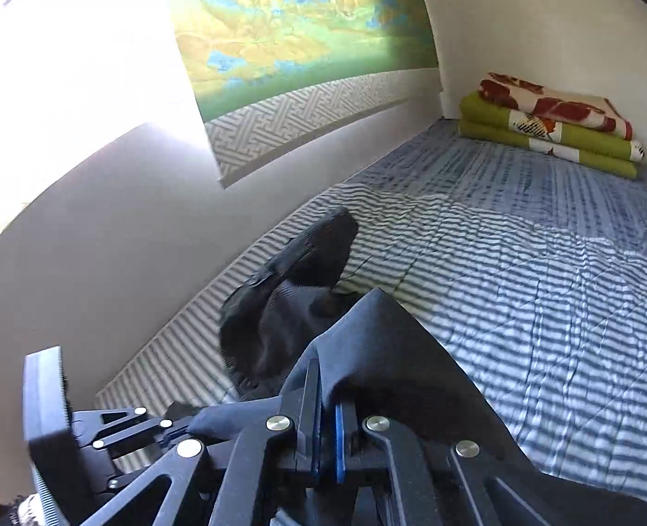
If I'm looking through this camera, how far away is the point at (274, 434)? -> approx. 2.5 inches
Estimate depth: the point at (472, 333). -> approx. 14.9 inches
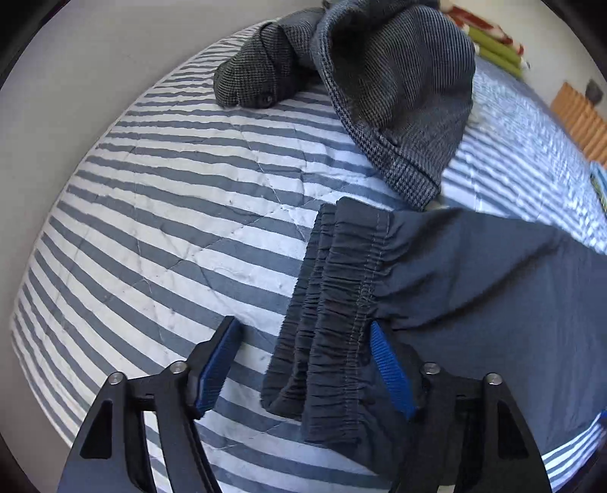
If I'm looking through this camera, how far away is the point at (382, 359)? -> approx. 3.5 inches
Estimate depth: the point at (191, 182). -> approx. 6.2 inches
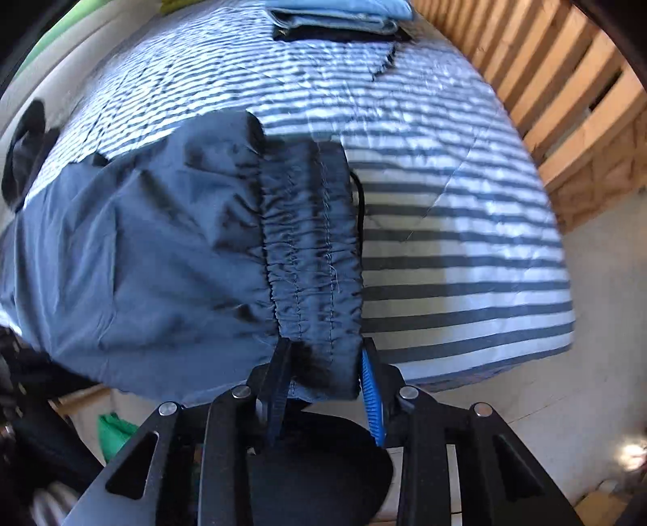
If I'm looking through this camera, how far away is the point at (257, 246)? -> approx. 4.9 inches
Estimate depth: the point at (482, 149). -> approx. 7.9 inches
